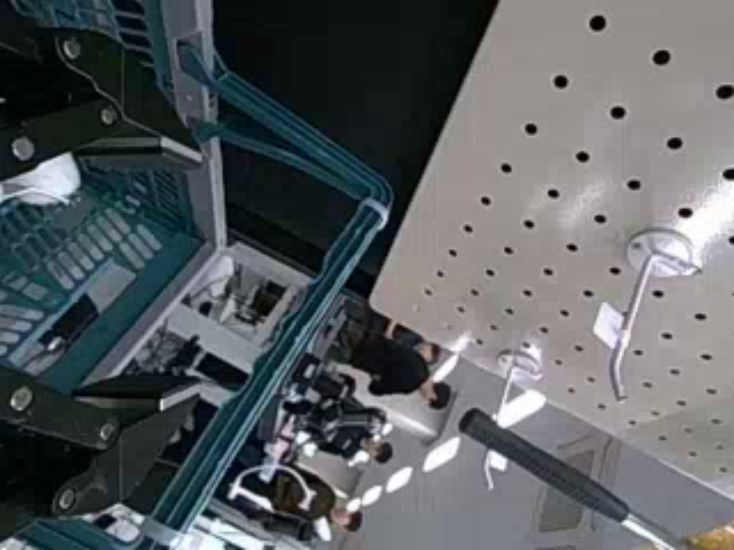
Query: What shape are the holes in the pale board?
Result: The holes are round.
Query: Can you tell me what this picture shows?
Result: My dark gripper jaws are at the left by a teal plastic basket, next to a pale pegboard with metal hooks and a black-handled tool, with several people in a busy room in the background.
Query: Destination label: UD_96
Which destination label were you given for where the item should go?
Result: The destination label is UD_96.
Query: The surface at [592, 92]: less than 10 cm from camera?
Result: no
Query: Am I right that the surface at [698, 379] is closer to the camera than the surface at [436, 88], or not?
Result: no
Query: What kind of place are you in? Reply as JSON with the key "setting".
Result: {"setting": "indoor workspace or lab"}
